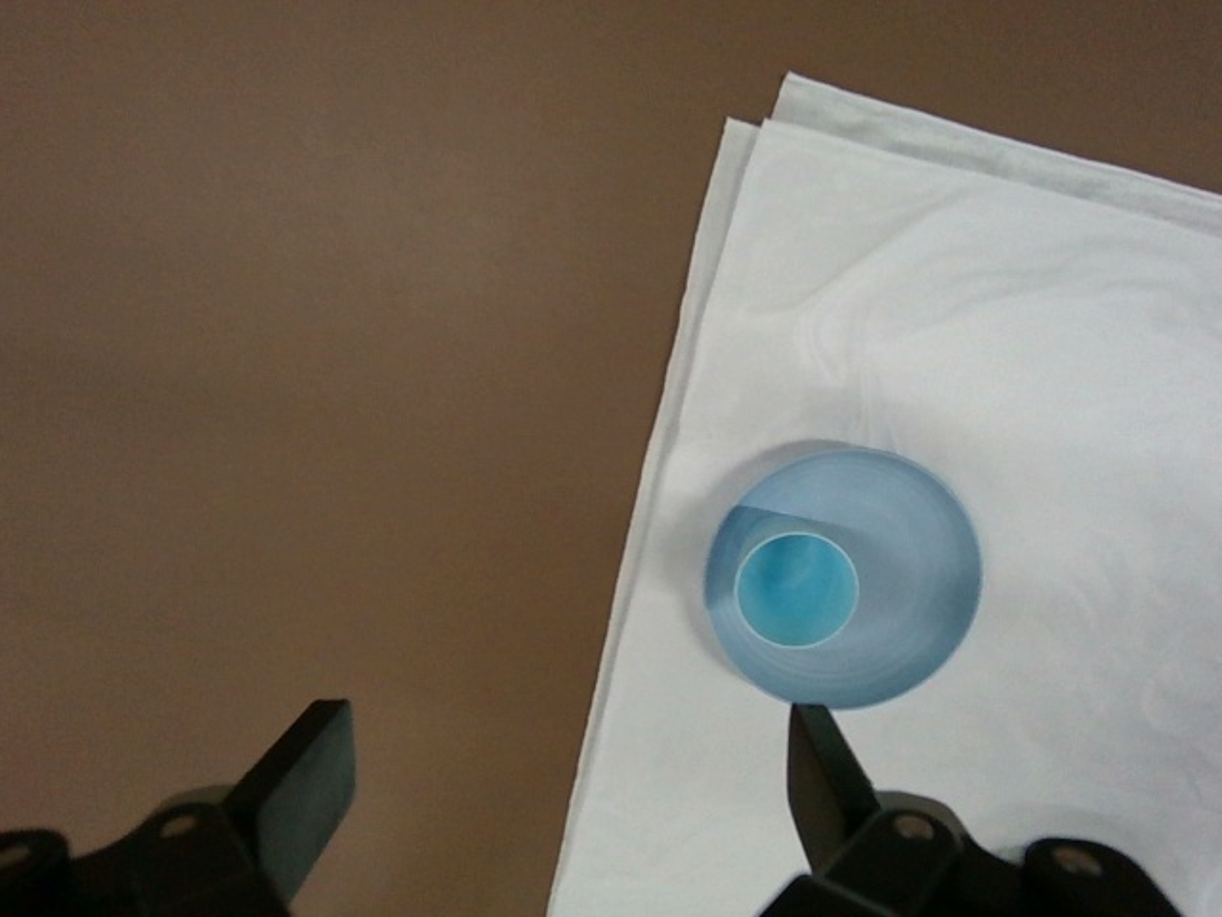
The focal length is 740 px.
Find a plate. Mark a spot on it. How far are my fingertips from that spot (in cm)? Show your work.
Where the fingertips would meet: pixel (570, 746), depth ≈ 16.4 cm
Plate: pixel (921, 575), depth ≈ 54.0 cm
Forward = object depth - fingertip depth = 54.0 - 16.4 = 37.6 cm
Right of the fingertips ≈ 23.3 cm
Down from the fingertips ≈ 1.8 cm
Total distance = √(forward² + right² + down²) = √(37.6² + 23.3² + 1.8²) = 44.3 cm
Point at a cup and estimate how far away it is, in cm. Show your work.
Pixel: (797, 583)
Opposite edges: (736, 591), (858, 591)
Size in pixels = 858 - 736 = 122 px
Real size ≈ 9.1 cm
Depth = focal length × real size / size in pixels = 740 × 9.1 / 122 = 55.2 cm
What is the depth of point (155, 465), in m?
0.550
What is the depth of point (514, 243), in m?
0.511
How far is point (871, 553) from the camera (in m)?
0.540
